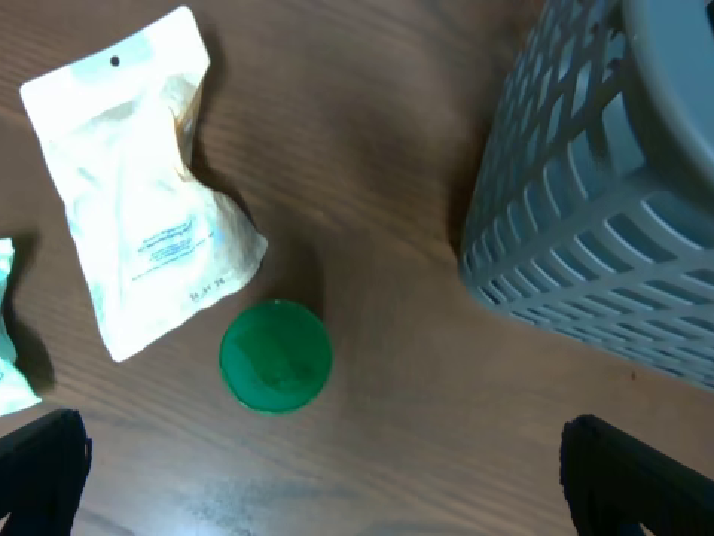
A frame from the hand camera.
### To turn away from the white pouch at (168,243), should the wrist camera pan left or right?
right

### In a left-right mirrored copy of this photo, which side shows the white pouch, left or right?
right

